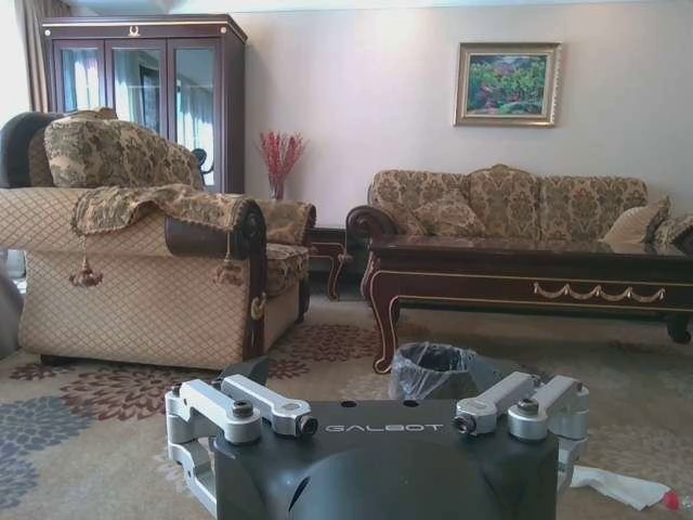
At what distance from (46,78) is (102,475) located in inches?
148.60

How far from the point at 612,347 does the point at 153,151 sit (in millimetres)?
2426

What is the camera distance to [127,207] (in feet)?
4.459

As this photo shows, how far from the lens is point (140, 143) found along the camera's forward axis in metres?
1.859

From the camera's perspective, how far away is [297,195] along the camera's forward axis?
145.62 inches

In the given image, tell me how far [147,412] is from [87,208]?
0.684m

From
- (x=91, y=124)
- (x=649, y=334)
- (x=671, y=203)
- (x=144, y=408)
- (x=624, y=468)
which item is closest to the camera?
(x=624, y=468)

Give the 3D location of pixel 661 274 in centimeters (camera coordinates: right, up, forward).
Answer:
(113.4, -3.0, 153.4)

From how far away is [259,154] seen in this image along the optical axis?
12.424 ft

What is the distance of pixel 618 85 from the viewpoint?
133.23 inches

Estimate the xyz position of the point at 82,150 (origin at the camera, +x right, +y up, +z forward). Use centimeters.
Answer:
(-95.5, 41.9, 152.1)

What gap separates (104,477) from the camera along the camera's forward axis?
0.994 m

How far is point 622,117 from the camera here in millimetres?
3408

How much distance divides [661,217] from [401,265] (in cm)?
214.4

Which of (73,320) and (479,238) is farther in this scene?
(479,238)

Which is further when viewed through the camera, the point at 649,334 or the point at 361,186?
the point at 361,186

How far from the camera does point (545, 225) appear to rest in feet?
10.678
